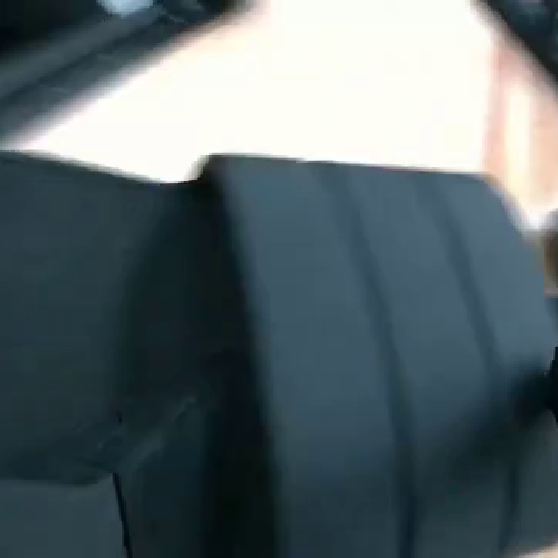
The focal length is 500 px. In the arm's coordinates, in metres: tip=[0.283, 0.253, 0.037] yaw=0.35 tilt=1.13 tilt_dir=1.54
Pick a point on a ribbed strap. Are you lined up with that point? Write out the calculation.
Ribbed strap: pixel (361, 341)
Spot straight below the gripper: (395, 364)
Gap right in the image: about -0.019 m
Gap up in the image: about -0.007 m (as if seen from straight overhead; perspective puts the point's pixel above the landing spot)
Image right, in the arm's axes = (cos(yaw), sin(yaw)) = (cos(0.35), sin(0.35)) = (0.939, 0.343)
Image up, in the arm's axes = (-sin(yaw), cos(yaw)) = (-0.343, 0.939)
Move = gap right * image right + gap up * image up = -0.019 * (0.939, 0.343) + (-0.007) * (-0.343, 0.939) = (-0.015, -0.013) m
Target = tip + move = (0.283, 0.253) + (-0.015, -0.013) = (0.268, 0.240) m
Length of the move = sqrt((-0.015)^2 + (-0.013)^2) = 0.01985 m
Lined up (within 0.02 m)? 0.01985 < 0.02, so yes
